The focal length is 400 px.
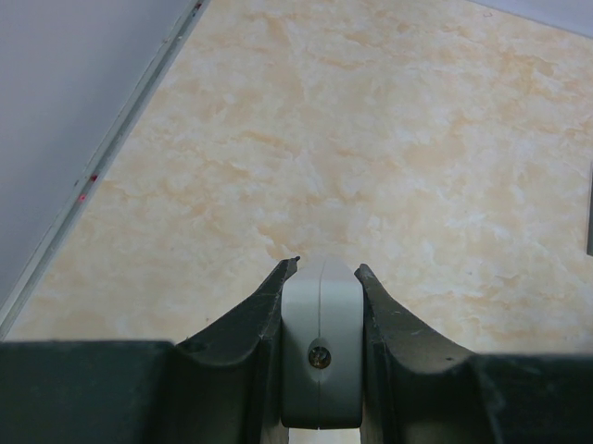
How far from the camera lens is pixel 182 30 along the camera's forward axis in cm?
54.4

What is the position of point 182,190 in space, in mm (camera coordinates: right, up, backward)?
(-125, 36, -456)

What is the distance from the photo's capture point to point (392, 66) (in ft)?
1.712

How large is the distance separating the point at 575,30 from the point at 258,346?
2.307ft

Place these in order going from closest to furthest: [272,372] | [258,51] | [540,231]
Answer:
[272,372] < [540,231] < [258,51]

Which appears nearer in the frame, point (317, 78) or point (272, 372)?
point (272, 372)

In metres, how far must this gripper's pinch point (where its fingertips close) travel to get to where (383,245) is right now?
0.298

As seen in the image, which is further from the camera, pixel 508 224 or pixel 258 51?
pixel 258 51

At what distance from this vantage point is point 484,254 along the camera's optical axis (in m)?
0.431

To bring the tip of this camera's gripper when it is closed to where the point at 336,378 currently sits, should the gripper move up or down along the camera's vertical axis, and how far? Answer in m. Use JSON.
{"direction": "down", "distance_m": 0.017}

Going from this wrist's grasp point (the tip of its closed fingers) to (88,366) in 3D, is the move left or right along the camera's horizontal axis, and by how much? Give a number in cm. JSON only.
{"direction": "left", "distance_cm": 2.8}

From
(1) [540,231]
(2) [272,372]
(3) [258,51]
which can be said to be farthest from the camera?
(3) [258,51]

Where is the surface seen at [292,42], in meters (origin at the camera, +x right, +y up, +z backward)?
(-0.005, 0.240, -0.533)

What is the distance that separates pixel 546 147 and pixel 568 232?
114 millimetres

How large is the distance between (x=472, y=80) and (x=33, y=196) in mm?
540

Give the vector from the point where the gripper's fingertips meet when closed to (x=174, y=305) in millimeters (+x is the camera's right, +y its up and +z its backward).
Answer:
(-132, -65, -261)

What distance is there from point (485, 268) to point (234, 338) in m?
0.410

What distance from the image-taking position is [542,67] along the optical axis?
0.526 meters

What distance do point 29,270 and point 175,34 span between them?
13.40 inches

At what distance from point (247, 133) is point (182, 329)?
0.233 meters

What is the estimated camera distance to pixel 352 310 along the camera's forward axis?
9.3 centimetres

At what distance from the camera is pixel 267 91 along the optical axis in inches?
19.87

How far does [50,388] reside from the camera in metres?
0.033

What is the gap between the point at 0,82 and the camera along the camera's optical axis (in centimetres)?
36.2

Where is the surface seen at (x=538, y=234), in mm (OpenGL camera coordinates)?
(279, -14, -440)

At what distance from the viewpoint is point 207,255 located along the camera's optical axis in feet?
1.407

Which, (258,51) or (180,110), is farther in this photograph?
(258,51)
